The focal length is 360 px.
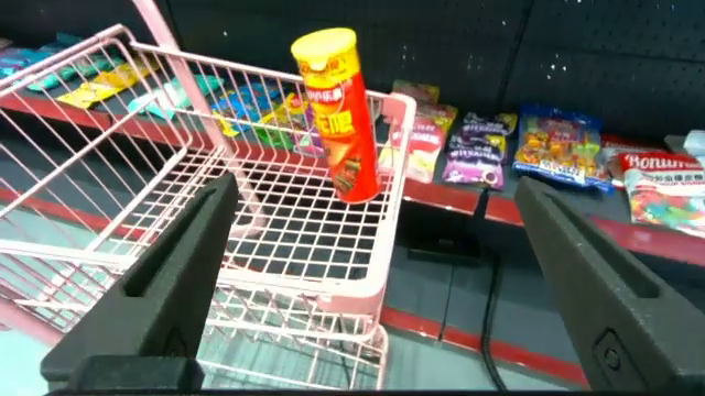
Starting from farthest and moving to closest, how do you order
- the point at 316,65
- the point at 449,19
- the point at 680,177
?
the point at 449,19
the point at 680,177
the point at 316,65

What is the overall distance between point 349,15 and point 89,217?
1.137 metres

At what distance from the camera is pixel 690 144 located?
0.655m

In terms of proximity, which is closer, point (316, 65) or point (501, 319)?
point (316, 65)

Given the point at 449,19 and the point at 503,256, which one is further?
the point at 503,256

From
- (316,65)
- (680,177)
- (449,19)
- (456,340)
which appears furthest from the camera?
(456,340)

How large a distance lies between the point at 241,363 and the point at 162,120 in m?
0.630

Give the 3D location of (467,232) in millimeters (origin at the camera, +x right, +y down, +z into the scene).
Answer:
(336, 75, 1033)

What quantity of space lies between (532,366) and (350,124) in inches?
30.84

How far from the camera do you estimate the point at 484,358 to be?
0.860m

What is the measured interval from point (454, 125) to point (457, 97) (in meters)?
0.091

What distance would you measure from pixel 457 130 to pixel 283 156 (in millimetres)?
378

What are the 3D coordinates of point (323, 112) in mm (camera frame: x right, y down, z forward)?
(-31, -104, 397)

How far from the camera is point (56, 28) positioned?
3.668 ft

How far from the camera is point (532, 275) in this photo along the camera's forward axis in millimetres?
971

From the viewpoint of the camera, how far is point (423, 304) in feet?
3.039

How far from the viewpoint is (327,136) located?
16.46 inches

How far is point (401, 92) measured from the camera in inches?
33.98

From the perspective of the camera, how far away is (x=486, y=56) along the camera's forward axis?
0.759 metres

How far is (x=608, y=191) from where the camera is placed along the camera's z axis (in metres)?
0.616

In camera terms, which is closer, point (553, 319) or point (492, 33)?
point (492, 33)

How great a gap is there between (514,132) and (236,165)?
57.8cm

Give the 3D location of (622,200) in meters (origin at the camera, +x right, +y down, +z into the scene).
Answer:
(0.477, -0.011, 0.624)
